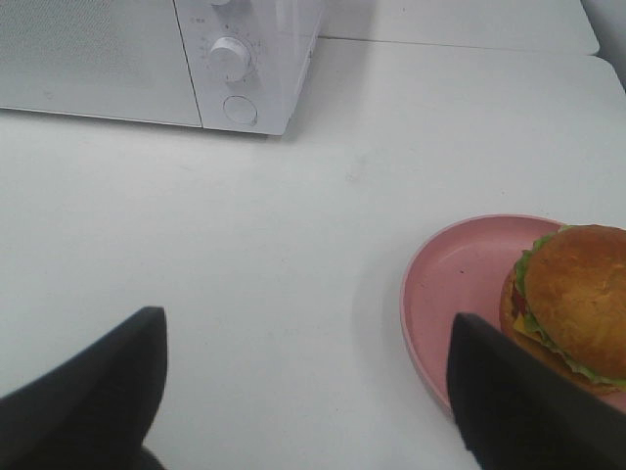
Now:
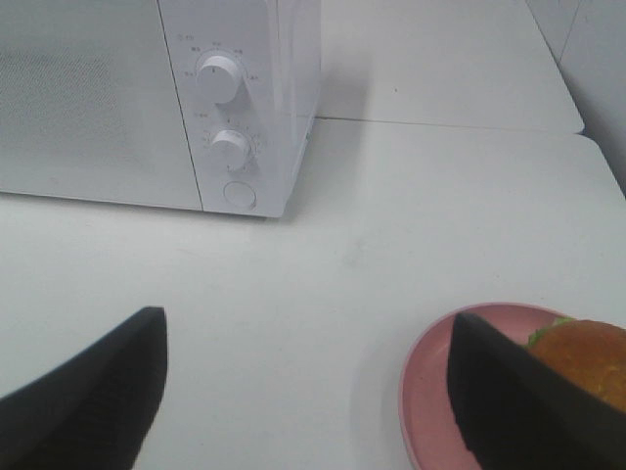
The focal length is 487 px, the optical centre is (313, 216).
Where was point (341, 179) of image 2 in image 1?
[345, 99]
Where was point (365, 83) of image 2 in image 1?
[371, 2]
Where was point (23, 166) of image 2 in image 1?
[17, 81]
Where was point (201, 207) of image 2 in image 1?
[200, 123]
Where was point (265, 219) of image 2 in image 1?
[267, 137]
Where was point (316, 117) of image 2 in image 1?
[320, 36]
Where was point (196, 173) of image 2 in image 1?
[194, 87]
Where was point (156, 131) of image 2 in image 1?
[152, 39]
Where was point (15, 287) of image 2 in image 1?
[15, 202]
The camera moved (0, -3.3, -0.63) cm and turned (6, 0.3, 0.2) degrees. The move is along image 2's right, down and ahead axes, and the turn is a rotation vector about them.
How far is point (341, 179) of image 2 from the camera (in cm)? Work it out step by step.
In image 1: (345, 99)
Lens distortion: small
Without the rotation = (345, 99) rotated by (-6, -0.3, -0.2) degrees = (342, 152)
Parallax in y = 152 - 179 = -27 px
Pixels from centre = 152 - 216 = -64 px
Depth = (focal length * move down - pixels from centre * move ahead) / parallax = (487 * (-3.3) - (-64) * (-0.63)) / (-27) = (-1607.1 - 40.32) / (-27) = -1647.42 / (-27) = 61.0 cm
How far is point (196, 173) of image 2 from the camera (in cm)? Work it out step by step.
In image 1: (194, 87)
Lens distortion: small
Without the rotation = (194, 87) rotated by (-6, -0.3, -0.2) degrees = (194, 141)
Parallax in y = 141 - 173 = -32 px
Pixels from centre = 141 - 216 = -75 px
Depth = (focal length * move down - pixels from centre * move ahead) / parallax = (487 * (-3.3) - (-75) * (-0.63)) / (-32) = (-1607.1 - 47.25) / (-32) = -1654.35 / (-32) = 51.7 cm
